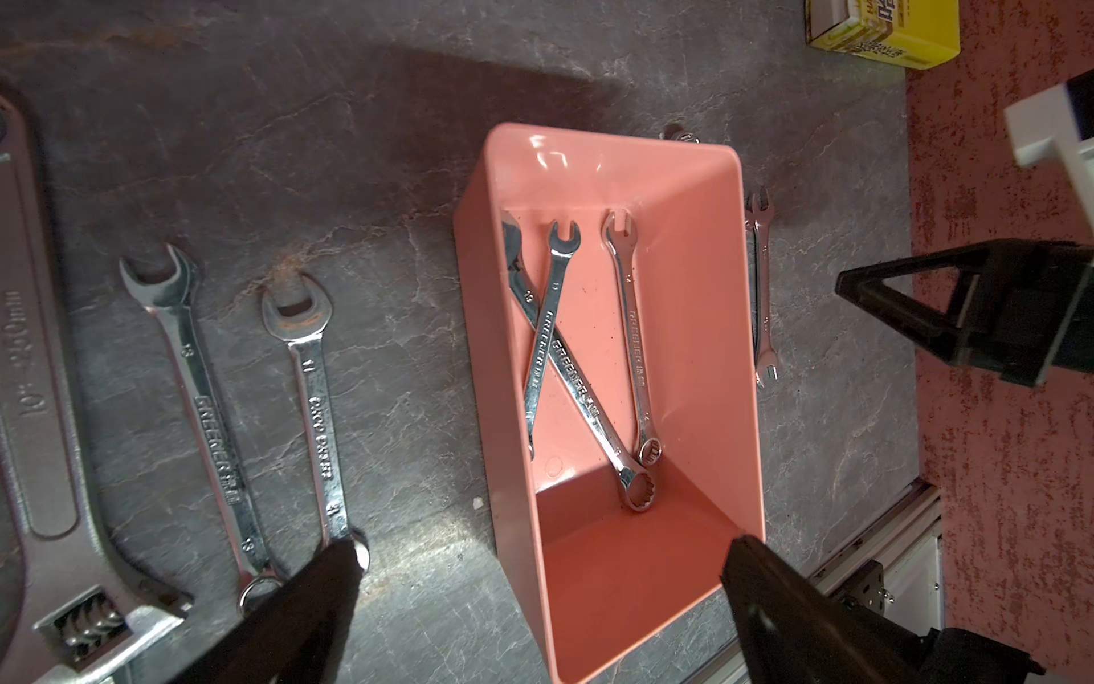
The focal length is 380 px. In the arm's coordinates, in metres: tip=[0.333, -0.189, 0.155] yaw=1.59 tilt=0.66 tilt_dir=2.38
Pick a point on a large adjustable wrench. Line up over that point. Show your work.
Large adjustable wrench: pixel (97, 611)
Going straight down, the gripper lands at: (422, 429)
Gap right in the image: about -0.129 m
Gap up in the image: about -0.051 m
Image right, in the arm's axes = (cos(yaw), sin(yaw)) = (cos(1.59), sin(1.59)) = (-0.019, 1.000)
Image up, in the arm's axes = (-sin(yaw), cos(yaw)) = (-1.000, -0.019)
Move = gap right * image right + gap up * image up = -0.129 * (-0.019, 1.000) + (-0.051) * (-1.000, -0.019) = (0.053, -0.128) m
New position = tip + move = (0.333, -0.189) + (0.053, -0.128) = (0.386, -0.317) m
Length of the move = sqrt(0.053^2 + (-0.128)^2) = 0.139 m
Lined up before moving (within 0.02 m)? 0.139 >= 0.02, so no
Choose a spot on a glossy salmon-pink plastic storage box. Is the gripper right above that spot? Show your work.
Glossy salmon-pink plastic storage box: pixel (609, 568)
Going straight down, the gripper lands at: (422, 429)
Gap right in the image: about 0.108 m
Gap up in the image: about -0.090 m
Image right, in the arm's axes = (cos(yaw), sin(yaw)) = (cos(1.59), sin(1.59)) = (-0.019, 1.000)
Image up, in the arm's axes = (-sin(yaw), cos(yaw)) = (-1.000, -0.019)
Move = gap right * image right + gap up * image up = 0.108 * (-0.019, 1.000) + (-0.090) * (-1.000, -0.019) = (0.088, 0.110) m
New position = tip + move = (0.333, -0.189) + (0.088, 0.110) = (0.421, -0.079) m
Length of the move = sqrt(0.088^2 + 0.110^2) = 0.141 m
Lined up (within 0.02 m)? 0.141 >= 0.02, so no
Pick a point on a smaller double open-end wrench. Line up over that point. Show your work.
Smaller double open-end wrench: pixel (621, 240)
Going straight down, the gripper lands at: (422, 429)
Gap right in the image: about 0.138 m
Gap up in the image: about 0.113 m
Image right, in the arm's axes = (cos(yaw), sin(yaw)) = (cos(1.59), sin(1.59)) = (-0.019, 1.000)
Image up, in the arm's axes = (-sin(yaw), cos(yaw)) = (-1.000, -0.019)
Move = gap right * image right + gap up * image up = 0.138 * (-0.019, 1.000) + 0.113 * (-1.000, -0.019) = (-0.116, 0.136) m
New position = tip + move = (0.333, -0.189) + (-0.116, 0.136) = (0.217, -0.053) m
Length of the move = sqrt((-0.116)^2 + 0.136^2) = 0.179 m
Lined up before moving (within 0.02 m)? 0.179 >= 0.02, so no
